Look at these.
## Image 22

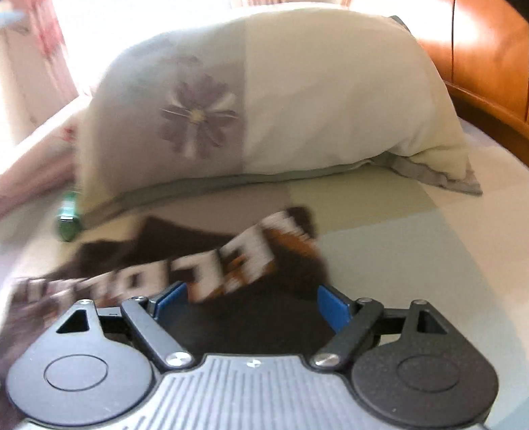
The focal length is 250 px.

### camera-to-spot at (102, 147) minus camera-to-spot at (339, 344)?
0.263 m

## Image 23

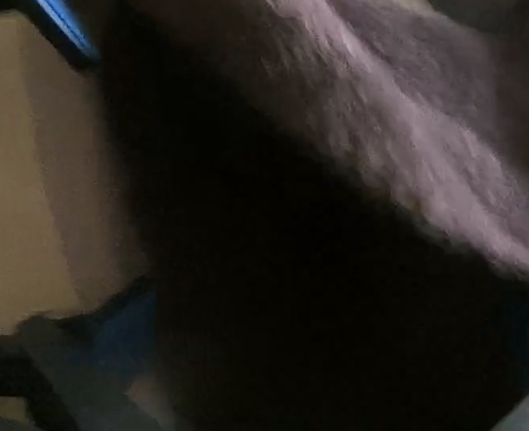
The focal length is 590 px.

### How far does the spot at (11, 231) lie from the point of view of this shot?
0.147 m

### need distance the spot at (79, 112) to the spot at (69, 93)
0.007 m

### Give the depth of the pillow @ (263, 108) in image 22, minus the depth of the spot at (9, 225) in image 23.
0.172 m

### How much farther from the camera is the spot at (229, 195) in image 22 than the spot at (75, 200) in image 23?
0.182 m

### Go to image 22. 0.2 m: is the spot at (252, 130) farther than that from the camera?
yes

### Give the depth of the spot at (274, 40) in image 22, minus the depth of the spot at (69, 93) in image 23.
0.140 m

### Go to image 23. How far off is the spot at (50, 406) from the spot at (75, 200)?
0.098 m

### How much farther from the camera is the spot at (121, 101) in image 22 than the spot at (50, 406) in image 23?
0.242 m

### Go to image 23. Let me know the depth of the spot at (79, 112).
0.172 m

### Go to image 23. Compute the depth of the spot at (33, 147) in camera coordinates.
0.159 m

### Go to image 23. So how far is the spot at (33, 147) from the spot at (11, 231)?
0.026 m

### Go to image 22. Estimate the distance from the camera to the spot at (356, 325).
0.072 m

